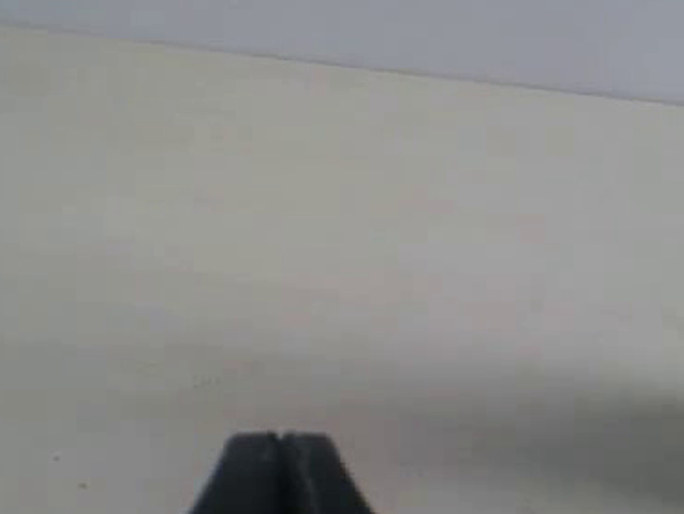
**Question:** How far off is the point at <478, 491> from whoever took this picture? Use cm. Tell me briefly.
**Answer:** Roughly 35.6 cm.

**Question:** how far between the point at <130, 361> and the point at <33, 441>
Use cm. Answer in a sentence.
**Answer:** My estimate is 5.7 cm.

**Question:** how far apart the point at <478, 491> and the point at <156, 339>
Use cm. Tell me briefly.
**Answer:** roughly 15.1 cm

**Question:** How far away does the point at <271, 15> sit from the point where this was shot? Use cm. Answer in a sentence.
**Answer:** That's 65.3 cm.

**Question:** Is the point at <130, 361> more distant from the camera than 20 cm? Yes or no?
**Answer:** Yes.

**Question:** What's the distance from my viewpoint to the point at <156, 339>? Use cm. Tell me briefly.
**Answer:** Maybe 39.6 cm.

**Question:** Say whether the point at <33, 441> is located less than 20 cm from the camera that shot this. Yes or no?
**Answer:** No.

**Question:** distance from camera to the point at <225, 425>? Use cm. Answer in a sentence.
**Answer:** It's 36.0 cm away.

